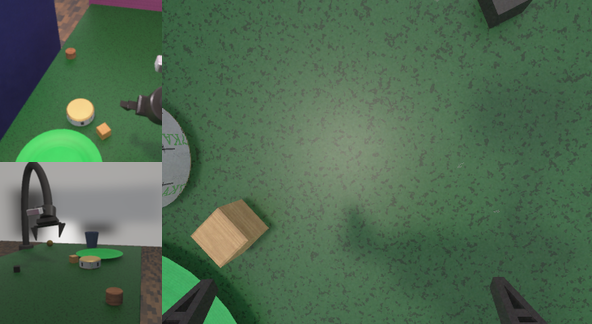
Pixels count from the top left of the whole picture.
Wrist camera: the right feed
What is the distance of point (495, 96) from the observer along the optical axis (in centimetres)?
19.4

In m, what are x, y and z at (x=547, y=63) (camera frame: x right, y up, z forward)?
(0.109, 0.062, 0.188)

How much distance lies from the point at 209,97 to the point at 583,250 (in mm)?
286

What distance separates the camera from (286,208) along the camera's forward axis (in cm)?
22.1

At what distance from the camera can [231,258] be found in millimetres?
202

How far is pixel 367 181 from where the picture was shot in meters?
0.211

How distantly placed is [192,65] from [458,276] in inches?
9.73

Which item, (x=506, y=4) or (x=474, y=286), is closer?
(x=506, y=4)

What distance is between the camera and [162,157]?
0.655 feet

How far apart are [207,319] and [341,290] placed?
0.106m

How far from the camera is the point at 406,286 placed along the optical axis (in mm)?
213

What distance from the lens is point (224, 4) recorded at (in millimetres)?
215

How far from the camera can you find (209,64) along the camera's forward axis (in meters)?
0.220

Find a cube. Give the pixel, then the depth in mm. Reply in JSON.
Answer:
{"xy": [229, 231], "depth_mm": 196}

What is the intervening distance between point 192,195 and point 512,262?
24.4 cm

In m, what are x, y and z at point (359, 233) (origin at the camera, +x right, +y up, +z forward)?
(-0.012, -0.053, 0.215)
